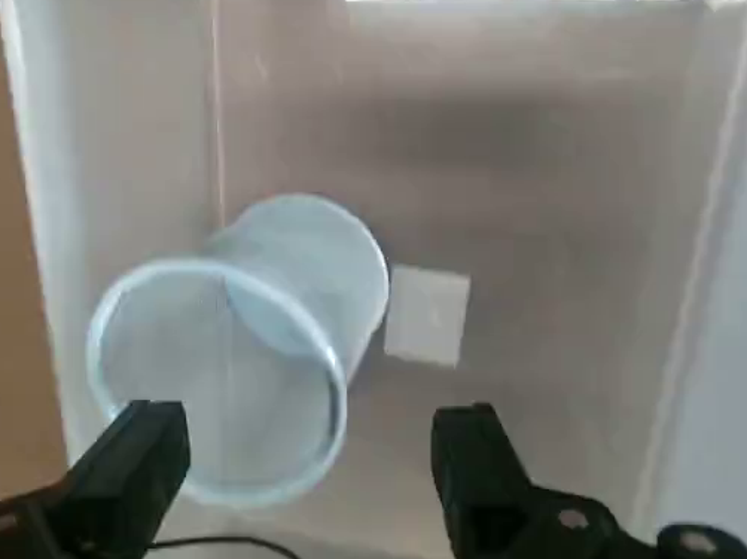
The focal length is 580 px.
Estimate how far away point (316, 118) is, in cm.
24.9
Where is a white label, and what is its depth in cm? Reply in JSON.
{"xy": [427, 298], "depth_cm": 26.2}
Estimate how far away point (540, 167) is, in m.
0.234
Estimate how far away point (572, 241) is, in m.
0.240
